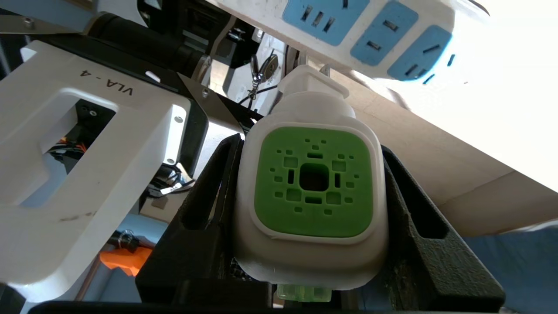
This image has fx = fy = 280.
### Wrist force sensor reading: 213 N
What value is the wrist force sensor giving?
The wrist force sensor reads 213 N.

### Could you estimate how far point (x=32, y=83) is from the camera? Report lengths in centimetres. Answer in JSON.
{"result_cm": 29.1}

### how much further is point (x=515, y=74) than point (x=283, y=168) from the cam
Report lengths in centimetres. Answer in JSON.
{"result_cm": 8.4}

### Estimate depth: the point at (x=370, y=31). Report lengths in centimetres. Answer in JSON.
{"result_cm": 14.8}

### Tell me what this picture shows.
A white object with a rounded-square green face sits between black gripper fingers, with white equipment marked "VLA-4" on the left and a white surface with blue panels at the top.

### Q: distance between point (x=283, y=168) and the point at (x=370, y=31)? Report lengths in centimetres. Answer in JSON.
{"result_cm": 9.9}

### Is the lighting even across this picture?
No, the upper right is very bright while other parts are in dark shadow.

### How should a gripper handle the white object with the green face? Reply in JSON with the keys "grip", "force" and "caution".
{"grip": "hold it by the opposite sides of its white body", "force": "gentle but firm enough to stop it slipping", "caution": "avoid pressing on the green face or knocking it against nearby things"}

